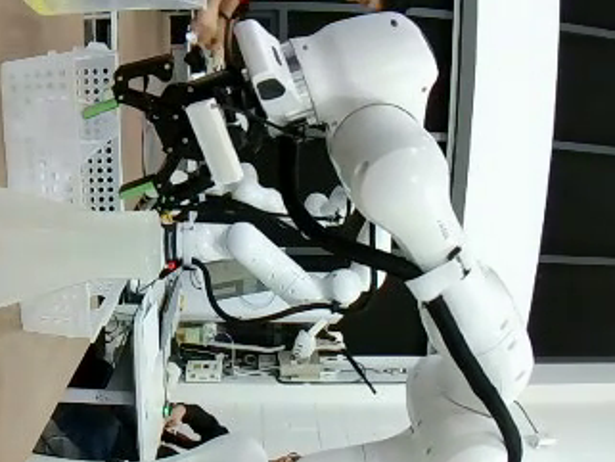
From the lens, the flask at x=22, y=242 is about 0.41 metres away.
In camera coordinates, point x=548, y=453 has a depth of 4.22 metres.
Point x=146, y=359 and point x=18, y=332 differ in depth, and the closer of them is point x=18, y=332.
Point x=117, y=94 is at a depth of 0.65 metres.
